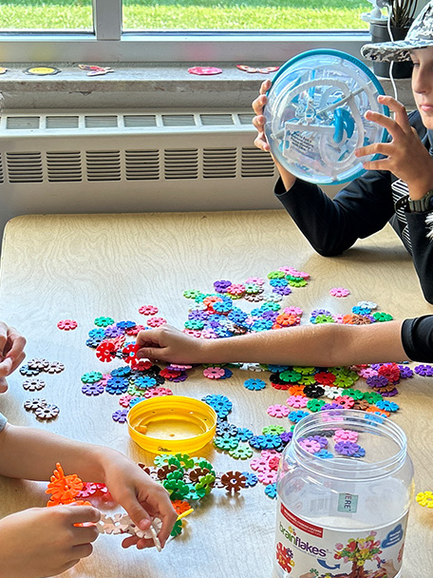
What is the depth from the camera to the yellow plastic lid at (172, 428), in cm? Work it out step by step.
Edge pixels: (127, 424), (216, 426)
Actual span parallel to the image plane ≈ 13.1 cm
Span in the image = sqrt((216 - 127)^2 + (426 - 424)^2) = 89 px
Focal length ≈ 910 px
Depth = focal length * actual span / span in the image = 910 * 13.1 / 89 = 133.9 cm
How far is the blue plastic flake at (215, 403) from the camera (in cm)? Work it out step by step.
Edge pixels: (205, 395), (225, 419)
Actual span parallel to the image plane ≈ 4.8 cm
Span in the image = sqrt((225 - 205)^2 + (419 - 395)^2) = 31 px
Depth = focal length * actual span / span in the image = 910 * 4.8 / 31 = 140.9 cm
